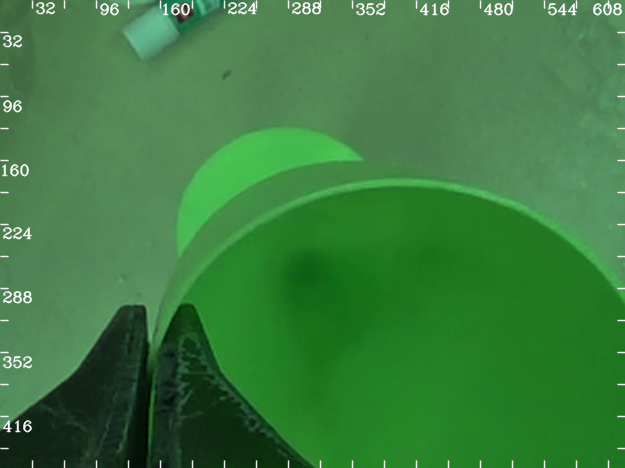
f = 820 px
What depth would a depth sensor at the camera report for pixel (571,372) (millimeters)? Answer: 156 millimeters
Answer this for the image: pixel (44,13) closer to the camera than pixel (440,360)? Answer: no
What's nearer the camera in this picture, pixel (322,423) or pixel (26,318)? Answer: pixel (322,423)
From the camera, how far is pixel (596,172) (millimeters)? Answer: 424 millimeters
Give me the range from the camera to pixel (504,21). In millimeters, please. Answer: 419 millimeters
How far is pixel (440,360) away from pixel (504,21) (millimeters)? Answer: 276 millimeters
